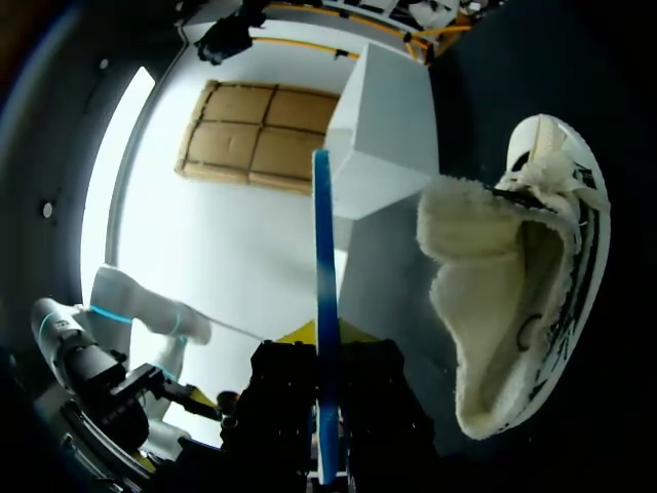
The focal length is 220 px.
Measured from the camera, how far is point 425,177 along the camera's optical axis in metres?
0.290

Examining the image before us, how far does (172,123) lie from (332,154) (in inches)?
66.02

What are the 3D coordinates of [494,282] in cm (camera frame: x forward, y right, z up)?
(11.6, 11.5, -2.8)

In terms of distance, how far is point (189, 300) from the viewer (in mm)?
1365

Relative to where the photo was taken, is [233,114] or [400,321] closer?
[400,321]

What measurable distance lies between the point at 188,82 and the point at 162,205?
1201mm

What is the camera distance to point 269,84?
1279 millimetres

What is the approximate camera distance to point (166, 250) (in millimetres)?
1335

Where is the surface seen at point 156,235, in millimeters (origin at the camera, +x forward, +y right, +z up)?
(1320, -1345, 54)

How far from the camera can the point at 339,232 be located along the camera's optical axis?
152.7cm

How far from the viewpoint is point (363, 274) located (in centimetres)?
52.3

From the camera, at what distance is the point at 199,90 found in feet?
4.309

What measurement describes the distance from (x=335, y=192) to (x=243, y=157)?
3.672 feet

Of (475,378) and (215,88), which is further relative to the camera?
(215,88)

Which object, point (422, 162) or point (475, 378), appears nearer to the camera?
point (475, 378)

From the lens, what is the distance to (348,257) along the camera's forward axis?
0.672m

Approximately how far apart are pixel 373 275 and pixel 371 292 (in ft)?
0.121
